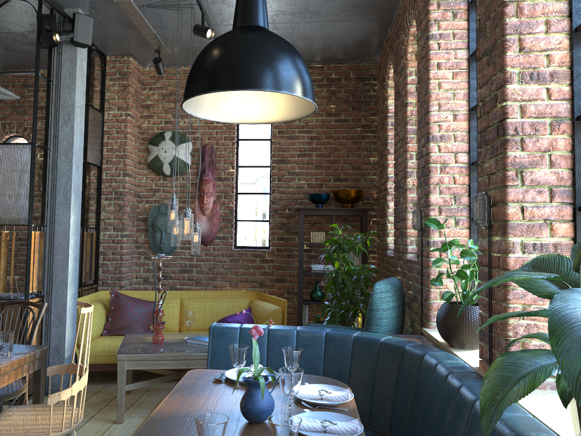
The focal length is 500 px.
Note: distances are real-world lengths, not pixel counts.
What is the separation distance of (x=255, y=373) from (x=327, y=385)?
551 millimetres

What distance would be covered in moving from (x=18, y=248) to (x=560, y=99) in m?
5.64

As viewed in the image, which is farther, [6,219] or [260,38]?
[6,219]

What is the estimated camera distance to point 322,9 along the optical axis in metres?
4.33

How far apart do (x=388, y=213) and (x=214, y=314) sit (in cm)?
205

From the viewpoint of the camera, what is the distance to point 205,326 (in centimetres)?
520

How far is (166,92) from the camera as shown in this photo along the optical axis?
5685 mm

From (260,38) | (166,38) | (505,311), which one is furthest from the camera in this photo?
(166,38)

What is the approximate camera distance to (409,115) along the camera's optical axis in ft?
13.1

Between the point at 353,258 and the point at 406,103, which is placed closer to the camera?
the point at 406,103

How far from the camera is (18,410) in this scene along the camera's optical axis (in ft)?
8.29

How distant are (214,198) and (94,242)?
1375mm

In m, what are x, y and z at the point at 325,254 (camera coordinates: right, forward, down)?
(0.29, 4.39, 0.32)

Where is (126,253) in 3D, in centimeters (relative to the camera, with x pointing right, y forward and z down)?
(-177, 530, 38)

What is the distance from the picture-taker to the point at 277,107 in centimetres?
217

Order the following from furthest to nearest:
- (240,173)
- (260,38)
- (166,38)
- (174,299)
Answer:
(240,173), (174,299), (166,38), (260,38)

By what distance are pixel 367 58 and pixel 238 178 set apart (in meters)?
1.93

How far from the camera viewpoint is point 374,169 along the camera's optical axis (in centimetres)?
559

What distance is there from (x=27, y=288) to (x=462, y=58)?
11.8 ft

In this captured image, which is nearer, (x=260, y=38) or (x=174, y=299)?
(x=260, y=38)

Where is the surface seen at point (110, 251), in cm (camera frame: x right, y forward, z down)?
(-194, 527, 36)

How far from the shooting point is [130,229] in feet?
17.8

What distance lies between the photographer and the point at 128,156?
531 cm
